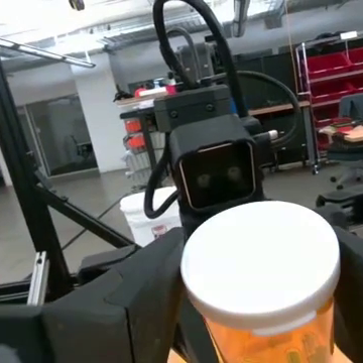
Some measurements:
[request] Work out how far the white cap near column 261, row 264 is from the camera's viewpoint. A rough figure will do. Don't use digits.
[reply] nine centimetres
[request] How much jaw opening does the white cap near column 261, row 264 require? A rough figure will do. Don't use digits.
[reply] four centimetres
